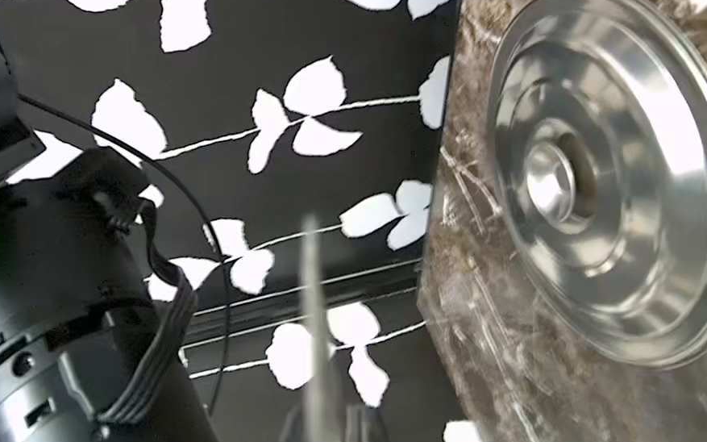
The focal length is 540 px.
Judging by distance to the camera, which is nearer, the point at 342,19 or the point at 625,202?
the point at 625,202

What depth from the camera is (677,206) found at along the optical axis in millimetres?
330

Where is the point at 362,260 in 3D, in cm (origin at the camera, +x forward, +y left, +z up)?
(91.1, -1.2, -5.3)

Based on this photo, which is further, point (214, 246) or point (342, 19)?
point (214, 246)

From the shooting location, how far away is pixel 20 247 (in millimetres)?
160

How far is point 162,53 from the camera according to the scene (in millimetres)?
565

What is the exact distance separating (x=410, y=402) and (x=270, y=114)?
1.410 feet

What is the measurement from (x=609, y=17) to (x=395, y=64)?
34.9 centimetres

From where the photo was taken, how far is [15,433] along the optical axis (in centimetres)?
14.2

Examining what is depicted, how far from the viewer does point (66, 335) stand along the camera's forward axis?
0.155 meters

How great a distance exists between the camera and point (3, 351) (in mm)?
146

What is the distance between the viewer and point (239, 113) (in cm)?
64.8

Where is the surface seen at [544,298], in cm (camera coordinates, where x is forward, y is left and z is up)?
(50.9, -17.0, -6.1)

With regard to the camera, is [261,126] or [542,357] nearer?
[542,357]

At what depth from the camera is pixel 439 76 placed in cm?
70.0

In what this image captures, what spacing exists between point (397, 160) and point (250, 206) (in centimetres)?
21.8

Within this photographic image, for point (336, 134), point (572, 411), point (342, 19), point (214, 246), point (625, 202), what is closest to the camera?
point (625, 202)

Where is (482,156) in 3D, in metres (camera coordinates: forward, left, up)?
(0.566, -0.133, 0.066)

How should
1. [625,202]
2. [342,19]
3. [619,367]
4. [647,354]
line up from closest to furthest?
[625,202] < [647,354] < [619,367] < [342,19]

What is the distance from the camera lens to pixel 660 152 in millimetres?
329

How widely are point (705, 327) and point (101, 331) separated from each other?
1.097 feet

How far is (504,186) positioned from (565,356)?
146 mm

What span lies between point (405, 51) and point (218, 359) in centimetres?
51.1
